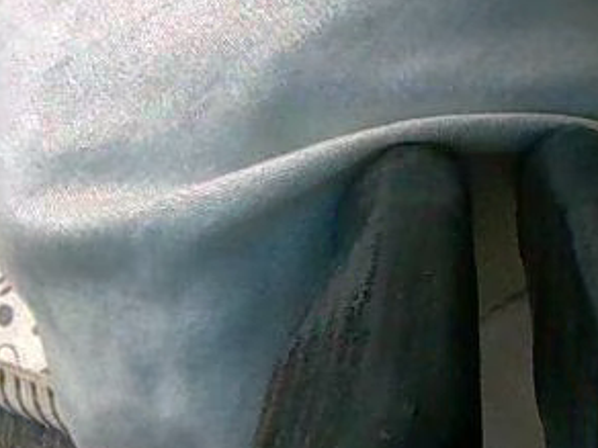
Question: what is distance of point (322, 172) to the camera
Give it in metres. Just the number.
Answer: 0.089

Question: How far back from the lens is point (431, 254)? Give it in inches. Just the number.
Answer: 2.8

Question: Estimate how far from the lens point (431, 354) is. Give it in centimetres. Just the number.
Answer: 6.2

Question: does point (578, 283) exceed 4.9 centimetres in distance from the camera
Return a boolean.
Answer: true

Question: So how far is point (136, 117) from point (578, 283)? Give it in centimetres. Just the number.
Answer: 5.6

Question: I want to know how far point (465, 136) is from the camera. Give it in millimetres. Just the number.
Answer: 89

